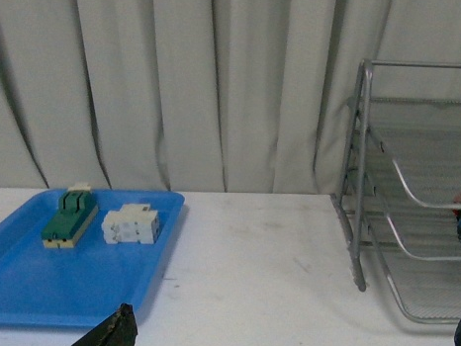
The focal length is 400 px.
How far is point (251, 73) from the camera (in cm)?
63.0
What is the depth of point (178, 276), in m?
0.544
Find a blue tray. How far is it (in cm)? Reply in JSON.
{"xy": [10, 281], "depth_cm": 52.9}
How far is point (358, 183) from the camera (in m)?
0.537
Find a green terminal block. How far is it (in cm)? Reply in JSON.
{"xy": [62, 231], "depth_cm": 59.4}
